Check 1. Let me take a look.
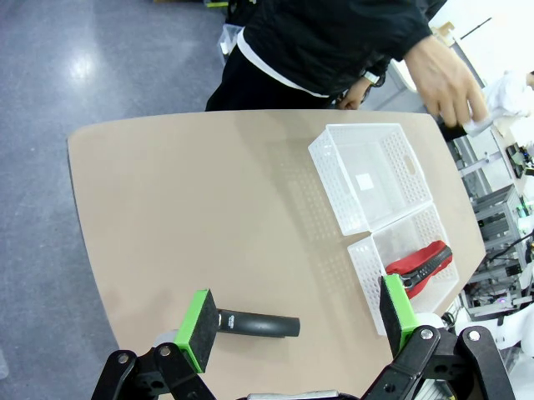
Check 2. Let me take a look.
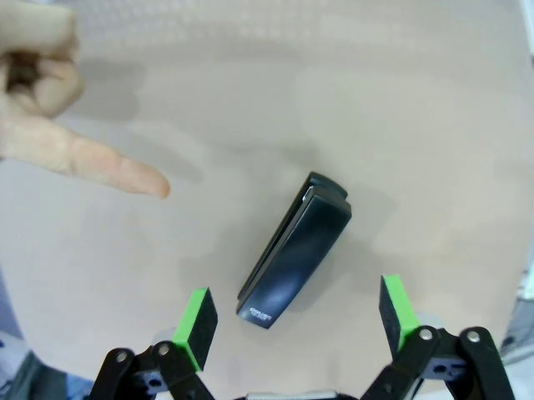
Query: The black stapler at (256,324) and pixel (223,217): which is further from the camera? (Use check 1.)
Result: pixel (223,217)
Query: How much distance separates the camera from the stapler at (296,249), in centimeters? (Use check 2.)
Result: about 18.4 centimetres
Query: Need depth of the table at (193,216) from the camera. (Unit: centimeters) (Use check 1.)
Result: about 43.2 centimetres
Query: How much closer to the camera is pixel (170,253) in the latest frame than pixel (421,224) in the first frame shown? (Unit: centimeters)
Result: 45.4 centimetres
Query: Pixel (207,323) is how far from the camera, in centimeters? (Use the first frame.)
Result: about 12.9 centimetres
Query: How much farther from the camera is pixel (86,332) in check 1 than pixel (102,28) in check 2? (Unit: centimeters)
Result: 74.5 centimetres
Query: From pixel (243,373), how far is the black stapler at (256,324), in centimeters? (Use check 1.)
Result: about 9.0 centimetres
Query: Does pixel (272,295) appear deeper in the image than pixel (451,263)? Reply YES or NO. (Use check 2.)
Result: NO
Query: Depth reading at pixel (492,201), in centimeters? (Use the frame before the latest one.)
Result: about 214.3 centimetres
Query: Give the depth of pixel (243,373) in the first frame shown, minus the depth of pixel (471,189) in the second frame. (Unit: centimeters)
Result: 16.8 centimetres
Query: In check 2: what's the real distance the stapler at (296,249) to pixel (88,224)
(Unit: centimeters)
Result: about 19.2 centimetres
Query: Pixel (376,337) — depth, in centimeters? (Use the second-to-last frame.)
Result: about 53.6 centimetres
